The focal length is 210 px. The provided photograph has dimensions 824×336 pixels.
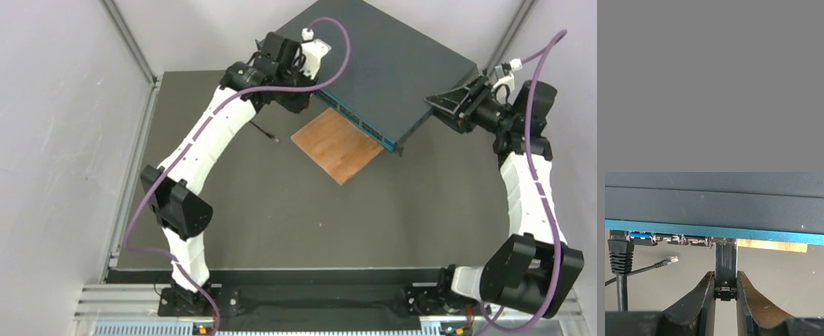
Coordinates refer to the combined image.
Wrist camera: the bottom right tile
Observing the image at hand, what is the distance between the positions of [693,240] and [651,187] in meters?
0.032

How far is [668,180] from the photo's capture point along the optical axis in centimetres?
9.6

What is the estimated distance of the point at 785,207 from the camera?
9.0cm

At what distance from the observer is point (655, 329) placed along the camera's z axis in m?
0.034

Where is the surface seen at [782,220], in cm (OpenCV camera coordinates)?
(3.0, -1.5, 9.1)

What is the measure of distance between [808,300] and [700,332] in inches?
15.14

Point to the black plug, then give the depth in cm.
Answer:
[725, 267], 12.9 cm

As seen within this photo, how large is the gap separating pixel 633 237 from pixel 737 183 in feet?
0.205

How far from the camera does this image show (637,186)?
99 millimetres

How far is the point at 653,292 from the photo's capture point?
421 millimetres

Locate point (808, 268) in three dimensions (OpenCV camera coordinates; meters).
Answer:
(0.177, 0.027, 0.385)

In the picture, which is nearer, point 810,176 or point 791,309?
point 810,176

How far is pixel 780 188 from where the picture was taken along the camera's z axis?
0.089 meters

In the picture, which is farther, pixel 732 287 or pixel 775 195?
pixel 732 287

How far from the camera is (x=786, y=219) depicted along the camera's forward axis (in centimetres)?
9.1

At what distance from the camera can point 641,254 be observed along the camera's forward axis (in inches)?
16.36

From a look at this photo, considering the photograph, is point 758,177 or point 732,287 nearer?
point 758,177

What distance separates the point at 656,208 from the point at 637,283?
357mm
